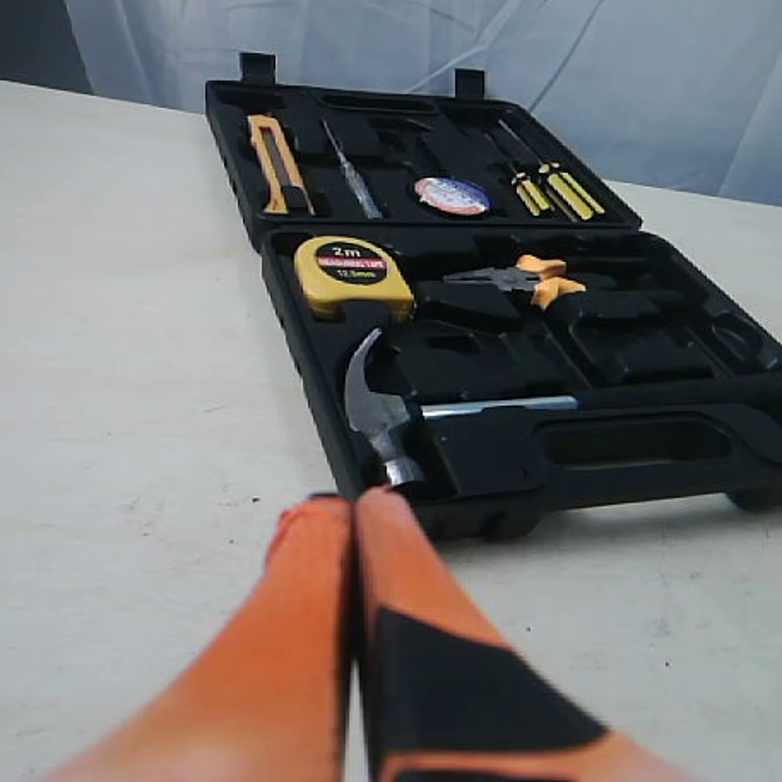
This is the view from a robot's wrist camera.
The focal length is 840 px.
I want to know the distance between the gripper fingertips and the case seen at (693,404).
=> 32.1 centimetres, roughly.
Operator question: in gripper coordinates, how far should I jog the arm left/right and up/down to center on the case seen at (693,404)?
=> Move 16.2 centimetres to the right and 9.9 centimetres down.
